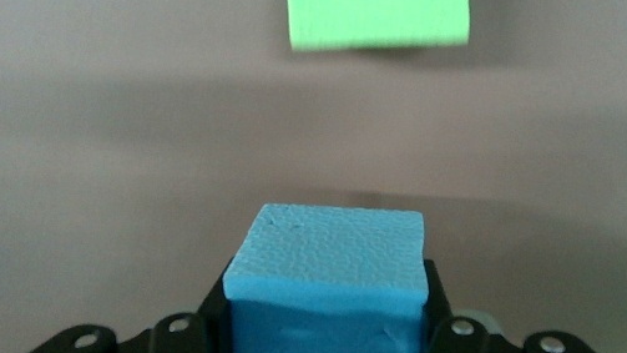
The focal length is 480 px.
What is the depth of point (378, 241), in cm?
14.4
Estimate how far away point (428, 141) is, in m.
0.22
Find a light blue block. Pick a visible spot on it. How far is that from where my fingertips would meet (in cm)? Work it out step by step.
Where the fingertips would meet: at (332, 297), depth ≈ 16.4 cm
Light blue block: at (327, 285), depth ≈ 12.2 cm
Forward = object depth - fingertip depth = 12.2 - 16.4 = -4.2 cm
Right of the fingertips ≈ 0.1 cm
Down from the fingertips ≈ -1.9 cm
Straight-line distance = √(forward² + right² + down²) = √((-4.2)² + 0.1² + (-1.9)²) = 4.6 cm
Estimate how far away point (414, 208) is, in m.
0.23
